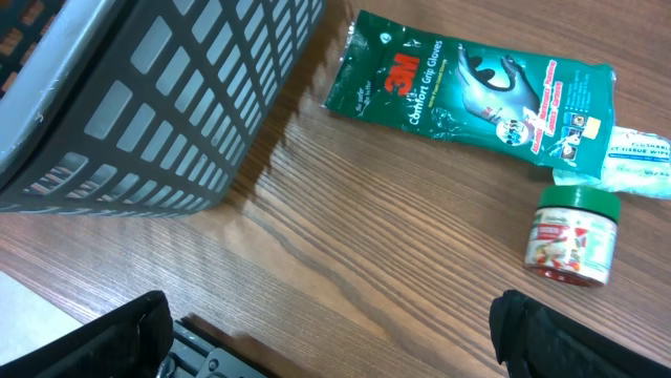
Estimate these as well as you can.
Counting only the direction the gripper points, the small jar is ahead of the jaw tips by 7.4 inches.
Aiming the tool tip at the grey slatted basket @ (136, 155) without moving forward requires 4.3 inches to the left and 0.2 inches up.
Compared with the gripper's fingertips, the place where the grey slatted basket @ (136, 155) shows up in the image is higher.
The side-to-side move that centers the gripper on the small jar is 8.5 inches to the right.
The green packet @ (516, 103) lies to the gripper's right.
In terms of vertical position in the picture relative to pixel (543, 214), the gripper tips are further down.
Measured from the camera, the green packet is 14.5 inches away.
